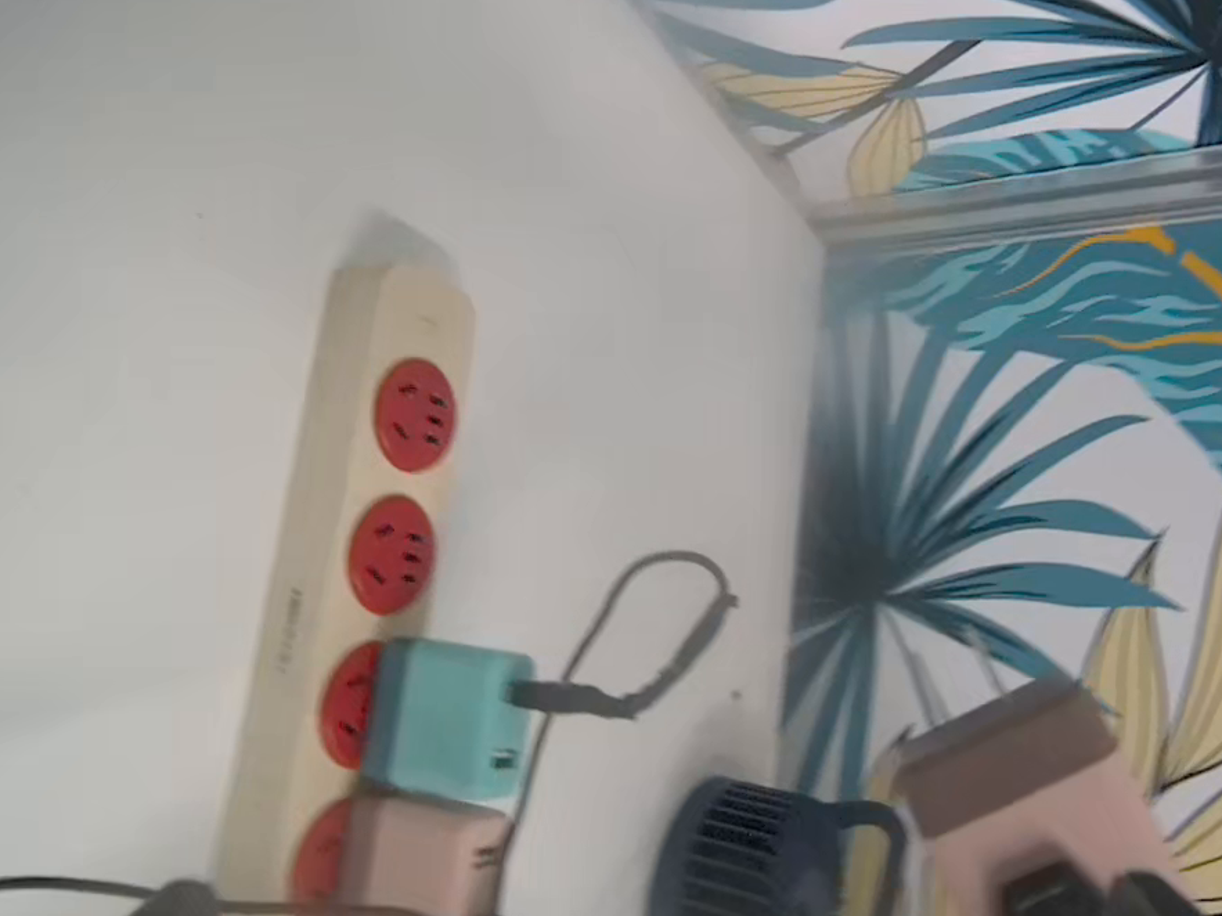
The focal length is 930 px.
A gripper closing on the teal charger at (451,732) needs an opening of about 2.0in.
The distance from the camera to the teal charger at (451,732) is 11.1in.
